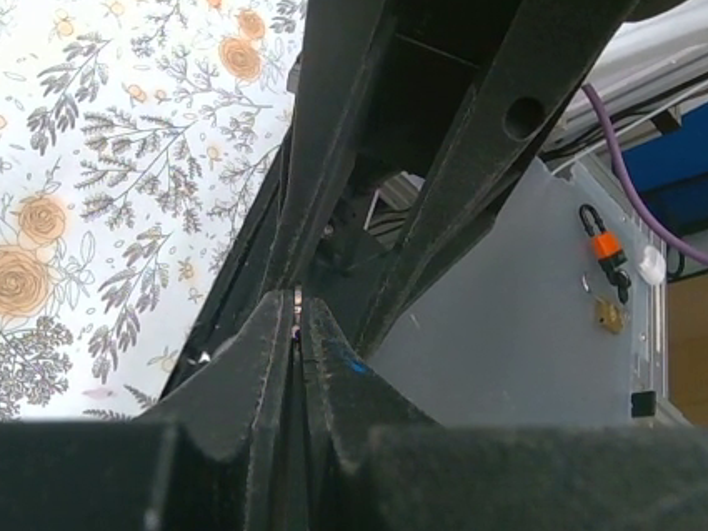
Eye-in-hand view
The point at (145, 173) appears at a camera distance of 17 inches.
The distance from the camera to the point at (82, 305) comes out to 15 inches.
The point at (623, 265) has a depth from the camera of 34 inches.
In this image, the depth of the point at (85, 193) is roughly 15 inches.
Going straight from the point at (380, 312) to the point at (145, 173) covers 12 inches.
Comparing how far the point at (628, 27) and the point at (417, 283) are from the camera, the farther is the point at (628, 27).
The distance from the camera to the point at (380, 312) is 6 inches.
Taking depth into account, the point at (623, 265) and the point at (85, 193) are 27 inches apart.
